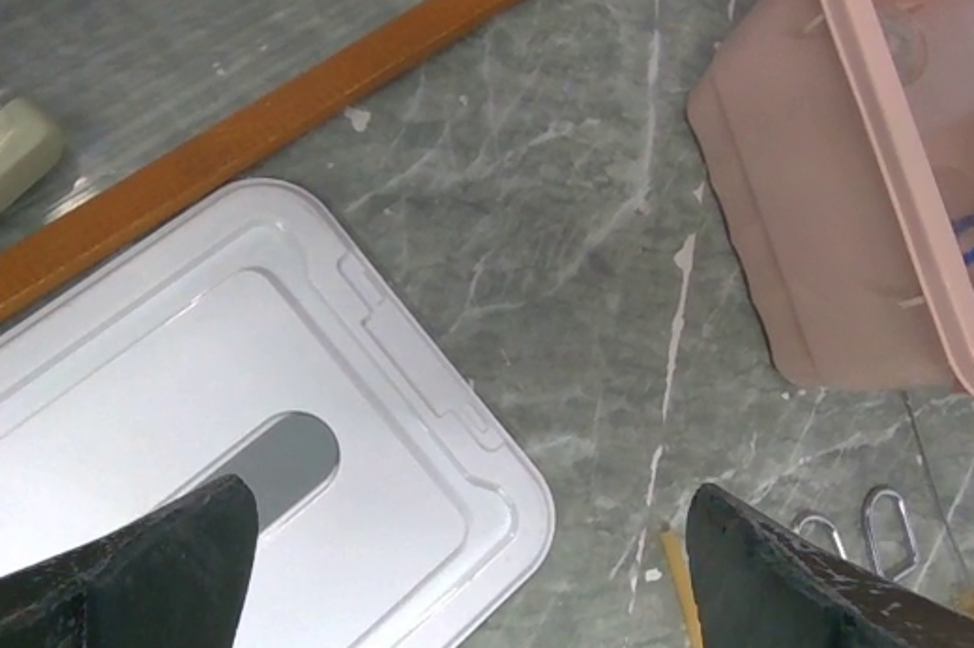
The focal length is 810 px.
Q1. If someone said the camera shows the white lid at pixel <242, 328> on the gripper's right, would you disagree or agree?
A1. disagree

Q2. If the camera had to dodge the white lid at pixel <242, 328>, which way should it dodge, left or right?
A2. right

